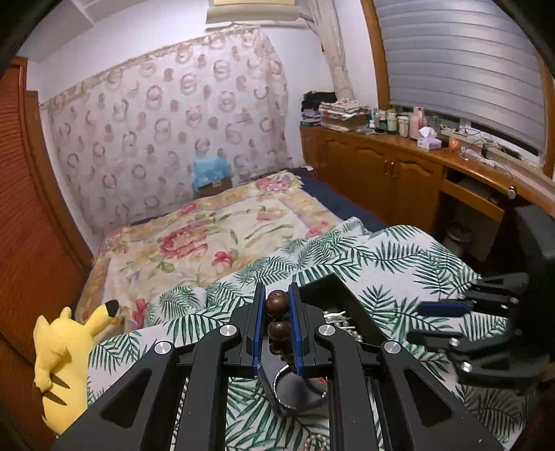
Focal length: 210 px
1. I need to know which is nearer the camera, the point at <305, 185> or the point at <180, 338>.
point at <180, 338>
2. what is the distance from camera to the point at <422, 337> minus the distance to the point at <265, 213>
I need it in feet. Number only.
-3.1
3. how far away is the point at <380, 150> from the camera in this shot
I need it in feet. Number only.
4.1
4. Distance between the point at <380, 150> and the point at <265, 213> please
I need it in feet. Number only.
3.0
